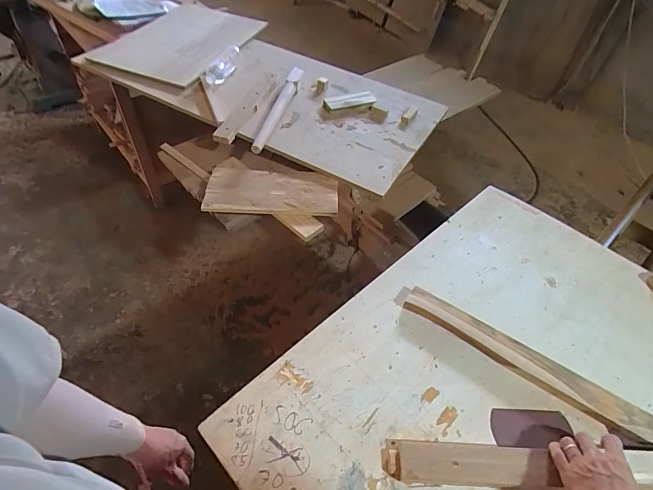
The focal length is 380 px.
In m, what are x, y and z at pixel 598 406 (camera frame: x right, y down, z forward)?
(0.417, 0.247, 0.584)

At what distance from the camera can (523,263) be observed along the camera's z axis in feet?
2.573

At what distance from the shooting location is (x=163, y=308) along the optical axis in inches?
70.57

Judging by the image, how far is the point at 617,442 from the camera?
1.620ft

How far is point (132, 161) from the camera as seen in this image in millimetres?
2159

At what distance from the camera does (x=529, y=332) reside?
0.689 m

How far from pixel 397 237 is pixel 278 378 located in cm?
84.3

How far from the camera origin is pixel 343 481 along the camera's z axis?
51.9 cm

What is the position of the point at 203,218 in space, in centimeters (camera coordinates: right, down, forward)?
(-72.2, -15.4, 224.2)

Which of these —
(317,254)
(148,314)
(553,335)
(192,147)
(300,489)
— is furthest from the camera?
(317,254)

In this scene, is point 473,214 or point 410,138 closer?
point 473,214

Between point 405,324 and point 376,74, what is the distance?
133.1 cm

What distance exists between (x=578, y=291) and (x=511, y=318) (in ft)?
0.545

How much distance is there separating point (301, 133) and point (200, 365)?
1067mm

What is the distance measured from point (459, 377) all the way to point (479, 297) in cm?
17.6

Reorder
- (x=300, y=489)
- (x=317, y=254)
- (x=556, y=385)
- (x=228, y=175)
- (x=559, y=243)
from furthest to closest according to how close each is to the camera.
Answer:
1. (x=317, y=254)
2. (x=228, y=175)
3. (x=559, y=243)
4. (x=556, y=385)
5. (x=300, y=489)

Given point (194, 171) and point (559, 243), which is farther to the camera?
point (194, 171)

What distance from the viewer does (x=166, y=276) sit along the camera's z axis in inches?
73.54

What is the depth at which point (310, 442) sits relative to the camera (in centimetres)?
54.9

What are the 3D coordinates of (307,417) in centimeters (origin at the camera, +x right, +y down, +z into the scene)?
(-2.9, 25.8, 57.1)

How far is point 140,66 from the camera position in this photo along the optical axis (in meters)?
1.661

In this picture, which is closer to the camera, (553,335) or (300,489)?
(300,489)

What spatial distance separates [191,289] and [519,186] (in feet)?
7.148
